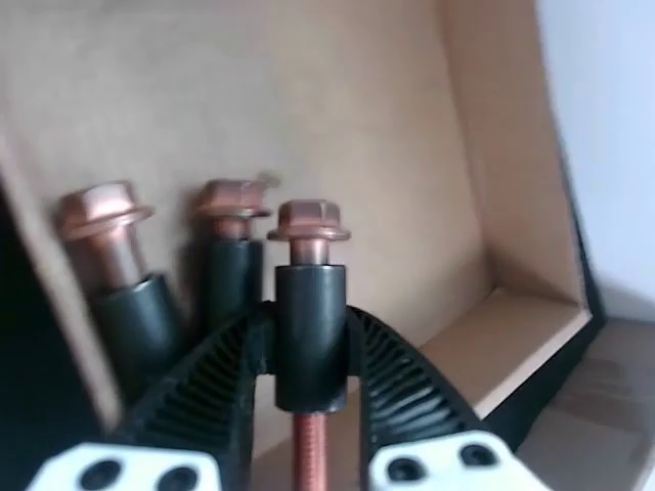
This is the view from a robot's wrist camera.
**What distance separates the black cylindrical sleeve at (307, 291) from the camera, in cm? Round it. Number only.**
11

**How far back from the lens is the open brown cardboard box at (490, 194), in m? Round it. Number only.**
0.19

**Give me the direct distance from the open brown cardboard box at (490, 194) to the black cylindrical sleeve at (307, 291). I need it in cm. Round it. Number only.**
11

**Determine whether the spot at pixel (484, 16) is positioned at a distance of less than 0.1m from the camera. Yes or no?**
No.

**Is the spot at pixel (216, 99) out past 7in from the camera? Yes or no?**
No.

